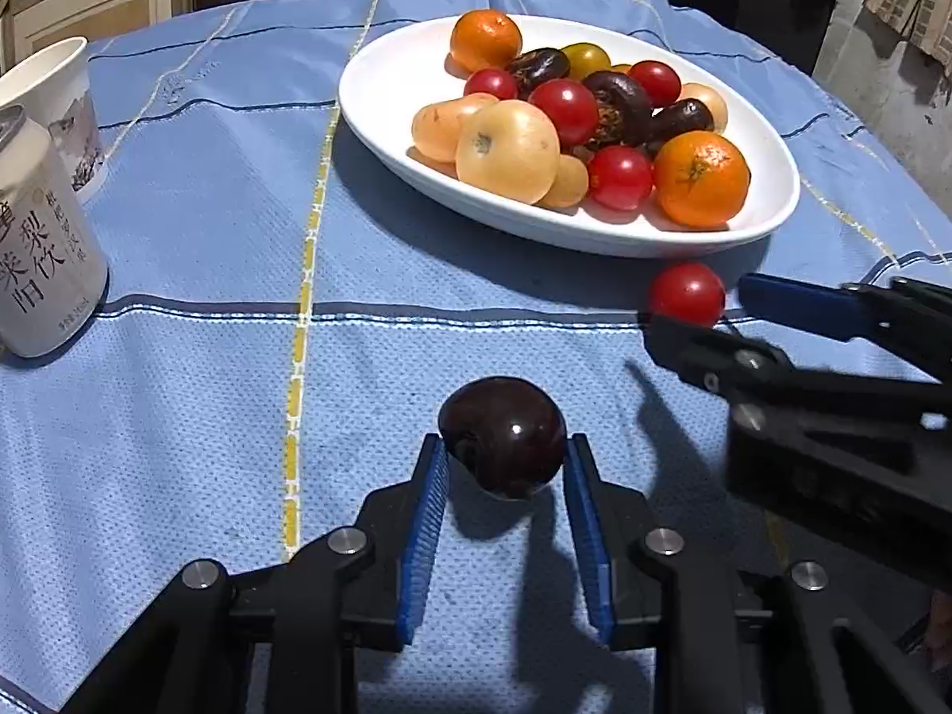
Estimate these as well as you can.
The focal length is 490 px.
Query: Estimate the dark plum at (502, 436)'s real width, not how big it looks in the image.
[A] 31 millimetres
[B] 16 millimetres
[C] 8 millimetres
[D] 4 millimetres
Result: [A]
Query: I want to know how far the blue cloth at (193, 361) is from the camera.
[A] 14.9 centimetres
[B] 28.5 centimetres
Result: [A]
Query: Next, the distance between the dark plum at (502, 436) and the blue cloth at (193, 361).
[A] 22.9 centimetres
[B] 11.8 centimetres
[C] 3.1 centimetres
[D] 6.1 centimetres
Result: [B]
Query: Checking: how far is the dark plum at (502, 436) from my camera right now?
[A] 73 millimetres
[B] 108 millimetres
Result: [B]
